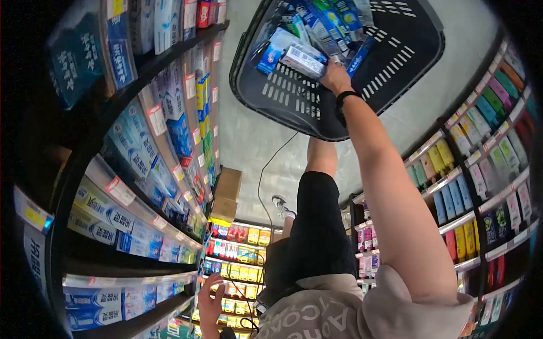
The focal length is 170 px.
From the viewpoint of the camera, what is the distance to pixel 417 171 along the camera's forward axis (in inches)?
36.54

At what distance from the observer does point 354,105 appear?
33.2 cm

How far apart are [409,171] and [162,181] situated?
138.3 cm

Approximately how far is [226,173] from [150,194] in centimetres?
97.4

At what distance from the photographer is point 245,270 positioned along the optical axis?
7.610ft

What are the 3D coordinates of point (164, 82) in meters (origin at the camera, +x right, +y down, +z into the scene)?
(-0.325, -0.260, 0.369)

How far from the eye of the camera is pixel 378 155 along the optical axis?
0.24 meters

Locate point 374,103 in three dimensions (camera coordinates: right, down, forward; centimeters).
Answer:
(33.1, -23.8, 49.9)

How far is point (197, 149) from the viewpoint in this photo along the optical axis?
2.466ft

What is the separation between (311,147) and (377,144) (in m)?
0.42

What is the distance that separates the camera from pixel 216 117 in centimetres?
92.4

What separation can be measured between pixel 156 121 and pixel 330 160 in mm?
576

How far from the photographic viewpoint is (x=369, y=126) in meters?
0.28

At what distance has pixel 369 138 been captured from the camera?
270 mm

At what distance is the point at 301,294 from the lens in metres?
0.28

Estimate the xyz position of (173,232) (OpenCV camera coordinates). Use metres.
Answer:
(-0.423, 0.239, 0.578)
